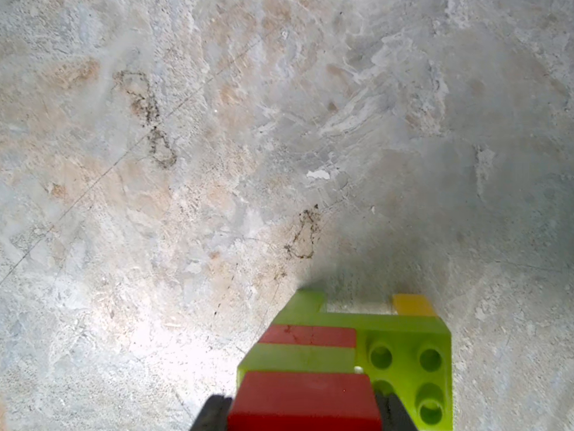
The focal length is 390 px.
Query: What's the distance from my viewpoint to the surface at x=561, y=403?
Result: It's roughly 19.0 cm from the lens.
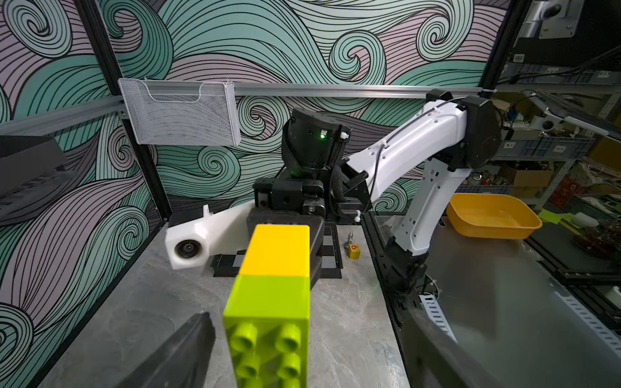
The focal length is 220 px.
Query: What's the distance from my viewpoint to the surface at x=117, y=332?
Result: It's roughly 48.9 cm from the lens.
